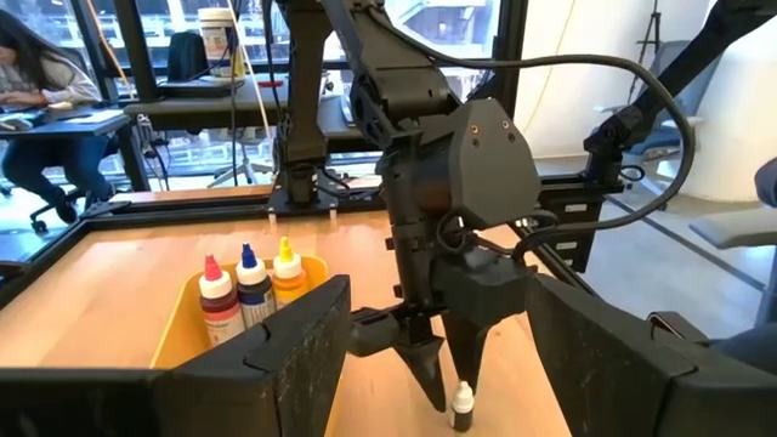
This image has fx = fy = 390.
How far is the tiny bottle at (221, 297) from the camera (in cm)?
33.6
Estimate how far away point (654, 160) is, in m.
3.17
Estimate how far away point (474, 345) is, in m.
0.30
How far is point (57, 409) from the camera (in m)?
0.04
